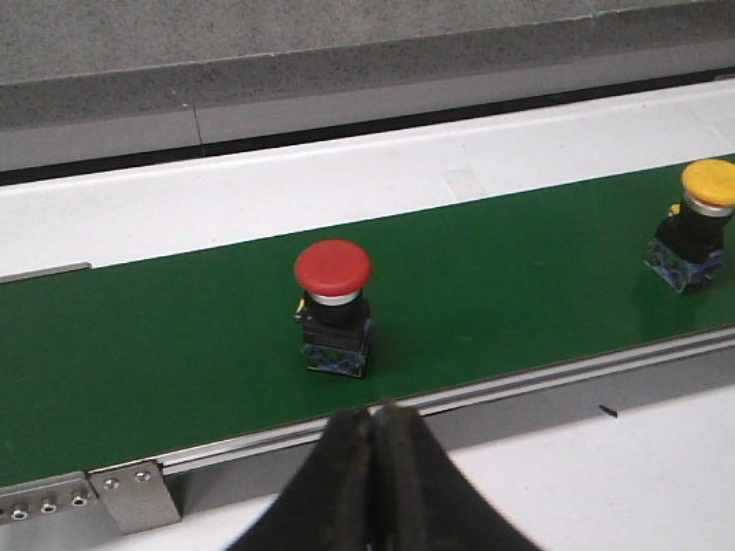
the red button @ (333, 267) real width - 3.7 cm
